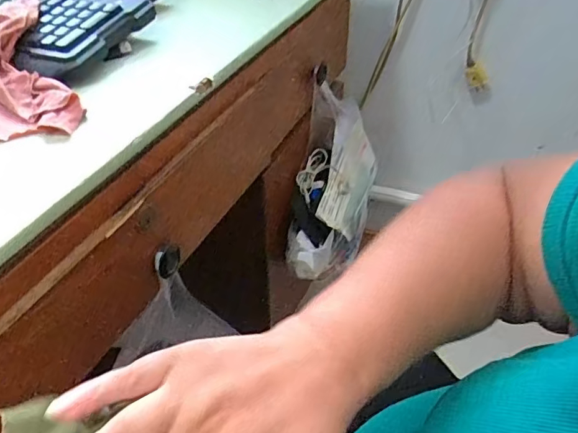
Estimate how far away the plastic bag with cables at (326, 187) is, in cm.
81.0
